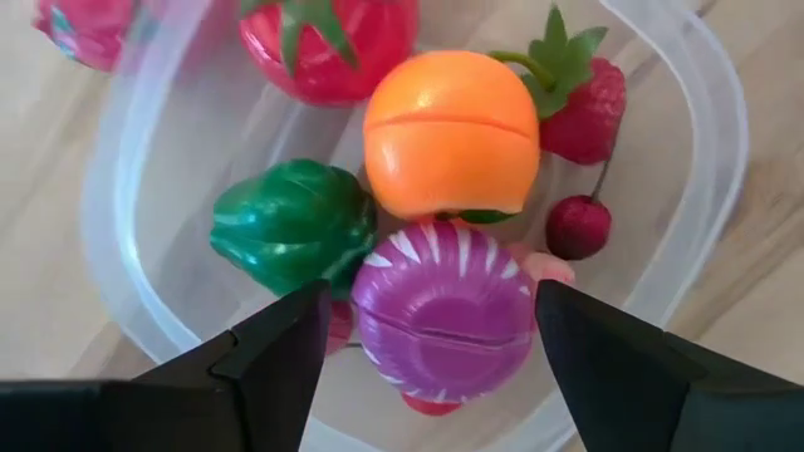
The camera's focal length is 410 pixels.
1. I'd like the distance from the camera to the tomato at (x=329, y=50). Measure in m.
It's about 0.110 metres away.
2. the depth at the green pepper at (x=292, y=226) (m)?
It's 0.117 metres away.
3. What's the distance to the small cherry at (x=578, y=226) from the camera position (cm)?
Its depth is about 14.2 centimetres.
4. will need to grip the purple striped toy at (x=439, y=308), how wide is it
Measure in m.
Maybe 0.047 metres.
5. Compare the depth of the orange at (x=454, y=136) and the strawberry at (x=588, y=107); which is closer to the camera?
The orange.
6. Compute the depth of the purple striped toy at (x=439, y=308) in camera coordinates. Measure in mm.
It's about 102 millimetres away.
